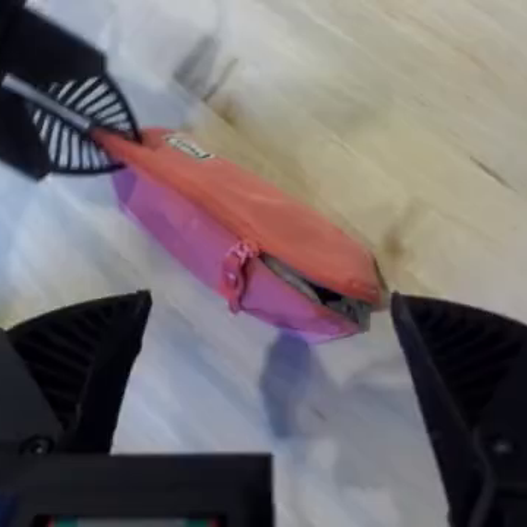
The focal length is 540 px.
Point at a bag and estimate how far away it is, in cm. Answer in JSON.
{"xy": [290, 270], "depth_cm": 31.7}
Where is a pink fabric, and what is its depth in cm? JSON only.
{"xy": [195, 239], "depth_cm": 35.0}
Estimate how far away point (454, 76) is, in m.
0.396
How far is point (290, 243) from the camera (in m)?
0.322
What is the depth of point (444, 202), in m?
0.385
